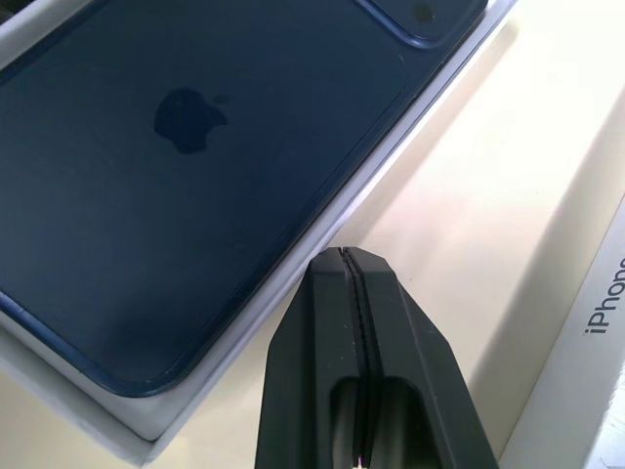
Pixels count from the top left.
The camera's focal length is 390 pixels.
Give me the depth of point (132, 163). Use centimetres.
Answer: Roughly 8.9 centimetres from the viewpoint.
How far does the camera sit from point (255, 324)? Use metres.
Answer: 0.087 metres.
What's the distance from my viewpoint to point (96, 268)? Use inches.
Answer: It's about 3.2 inches away.
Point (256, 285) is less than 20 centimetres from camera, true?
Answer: yes
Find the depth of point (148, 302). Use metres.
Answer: 0.082 metres from the camera.
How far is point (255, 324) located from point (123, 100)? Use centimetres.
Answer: My estimate is 6.2 centimetres.
